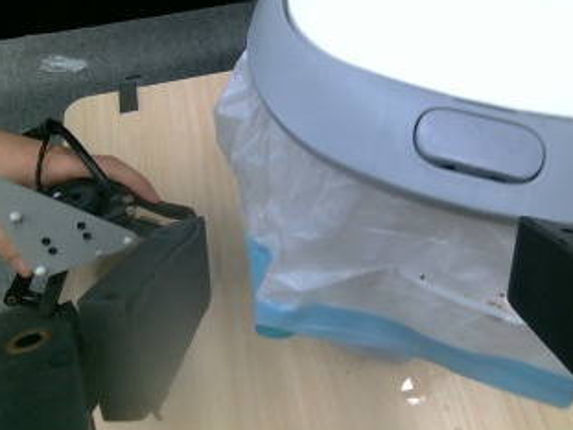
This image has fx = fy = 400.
### In this picture, how far from the camera is the white bag @ (367, 242), in centimetres?
15.4 cm

### Which has more distance from the camera: point (199, 133) or point (468, 87)?
point (199, 133)

### Camera distance of the grey oval button @ (479, 146), in centimetres?
12.2 cm

### Point (100, 37) — depth, in centimetres?
151.2 cm

### Where along the depth axis is point (315, 257), counting from the camera, in centimetres?
16.4 cm

### What distance is point (105, 268) from the camera at, in centimetres?
38.2 cm

### Looking at this photo, what's the depth of point (152, 107), in centimetres?
47.3 cm

